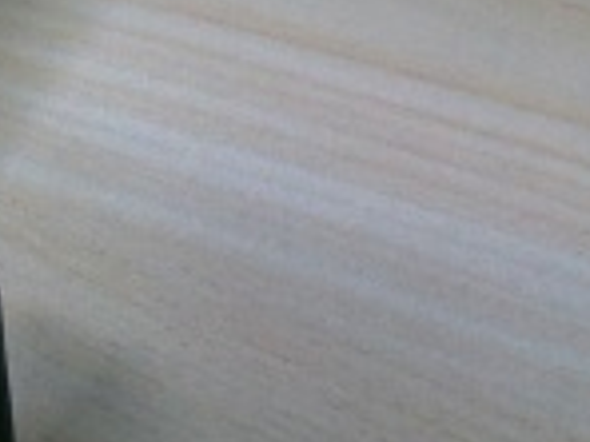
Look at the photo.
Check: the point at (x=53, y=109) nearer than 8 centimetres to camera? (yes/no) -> no
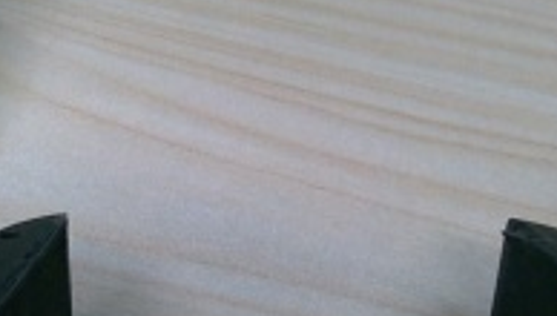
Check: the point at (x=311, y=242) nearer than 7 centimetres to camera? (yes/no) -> no
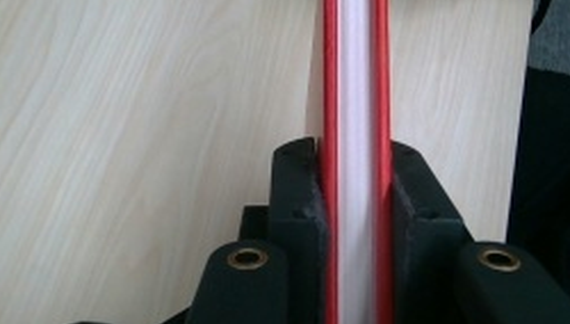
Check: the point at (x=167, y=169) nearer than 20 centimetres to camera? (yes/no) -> no
